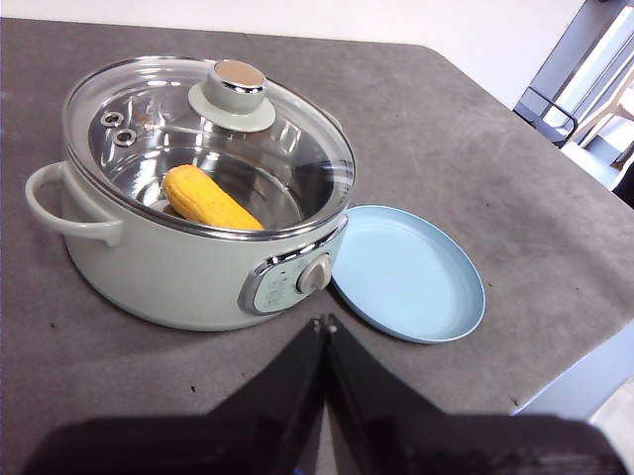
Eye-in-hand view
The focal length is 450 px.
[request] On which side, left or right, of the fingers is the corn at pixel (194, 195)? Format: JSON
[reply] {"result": "left"}
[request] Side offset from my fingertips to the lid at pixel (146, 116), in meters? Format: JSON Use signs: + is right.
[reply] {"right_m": -0.164}
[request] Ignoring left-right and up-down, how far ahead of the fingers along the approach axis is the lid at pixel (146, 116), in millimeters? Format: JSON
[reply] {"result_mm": 314}
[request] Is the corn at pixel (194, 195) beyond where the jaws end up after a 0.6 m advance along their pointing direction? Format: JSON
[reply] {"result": false}
